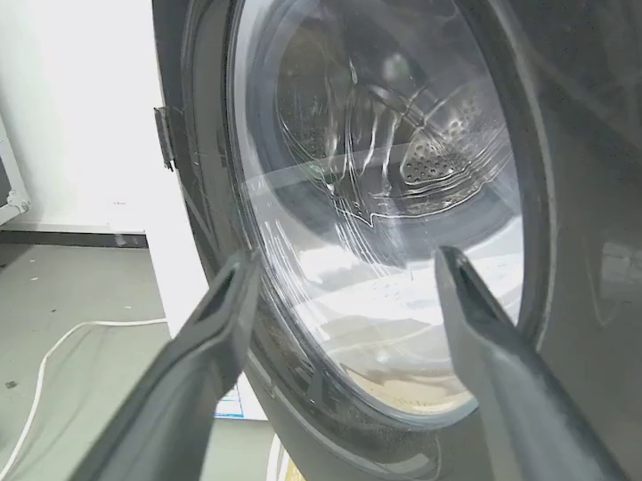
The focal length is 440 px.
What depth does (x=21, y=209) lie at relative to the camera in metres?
1.152

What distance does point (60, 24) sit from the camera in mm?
968

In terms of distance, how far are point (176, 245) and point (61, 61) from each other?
2.487 ft

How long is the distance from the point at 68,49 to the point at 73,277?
0.544 m

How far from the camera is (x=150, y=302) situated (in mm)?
1009

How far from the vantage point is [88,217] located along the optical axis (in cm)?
121.4

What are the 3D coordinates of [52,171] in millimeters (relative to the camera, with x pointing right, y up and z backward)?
(-693, 178, -1158)

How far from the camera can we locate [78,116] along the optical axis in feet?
3.521

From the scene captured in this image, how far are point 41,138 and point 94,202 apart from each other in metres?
0.195

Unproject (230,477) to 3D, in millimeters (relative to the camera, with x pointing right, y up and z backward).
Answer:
(-130, -339, -627)

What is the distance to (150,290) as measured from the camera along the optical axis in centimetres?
105.4

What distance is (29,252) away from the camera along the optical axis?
1269 mm

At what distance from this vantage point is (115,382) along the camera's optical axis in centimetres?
80.7

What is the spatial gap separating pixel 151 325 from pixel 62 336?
180 millimetres

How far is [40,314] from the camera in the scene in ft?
3.302

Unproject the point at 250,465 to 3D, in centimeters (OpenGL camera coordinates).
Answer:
(-10.4, -32.9, -64.1)

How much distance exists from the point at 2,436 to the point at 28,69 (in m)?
0.792
